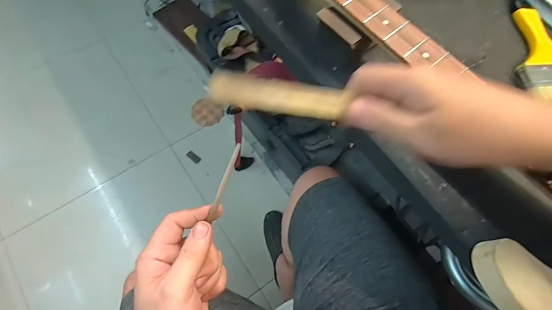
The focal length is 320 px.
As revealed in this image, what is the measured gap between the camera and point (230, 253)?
41.76 inches

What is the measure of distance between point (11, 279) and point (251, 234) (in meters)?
0.767

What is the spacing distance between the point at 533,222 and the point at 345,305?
0.856 feet

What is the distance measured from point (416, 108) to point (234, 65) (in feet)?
2.268

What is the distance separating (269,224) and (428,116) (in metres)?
0.873

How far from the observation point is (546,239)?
1.165 ft

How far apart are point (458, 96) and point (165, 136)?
1.128 meters

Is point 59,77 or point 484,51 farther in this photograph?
point 59,77

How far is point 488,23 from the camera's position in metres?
0.465

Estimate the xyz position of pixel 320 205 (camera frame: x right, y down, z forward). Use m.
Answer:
(0.078, 0.088, 0.560)

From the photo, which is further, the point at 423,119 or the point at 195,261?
the point at 195,261

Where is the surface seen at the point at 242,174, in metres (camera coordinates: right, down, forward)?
(-0.120, 0.070, 1.150)

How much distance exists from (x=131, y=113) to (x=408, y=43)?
1155 mm

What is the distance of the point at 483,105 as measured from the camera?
0.230 metres

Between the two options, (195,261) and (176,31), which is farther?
(176,31)

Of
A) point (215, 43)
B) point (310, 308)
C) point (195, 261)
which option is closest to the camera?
point (195, 261)

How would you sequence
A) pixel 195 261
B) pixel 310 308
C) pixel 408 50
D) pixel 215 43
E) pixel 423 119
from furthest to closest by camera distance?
pixel 215 43
pixel 310 308
pixel 408 50
pixel 195 261
pixel 423 119

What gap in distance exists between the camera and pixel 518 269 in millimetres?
288

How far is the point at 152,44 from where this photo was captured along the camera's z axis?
1.373 m

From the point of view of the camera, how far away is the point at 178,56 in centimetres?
135.0

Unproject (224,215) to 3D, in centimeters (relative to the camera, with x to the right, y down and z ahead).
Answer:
(-17.4, 20.6, 108.8)

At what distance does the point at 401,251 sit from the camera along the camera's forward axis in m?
0.512

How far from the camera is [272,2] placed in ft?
1.619
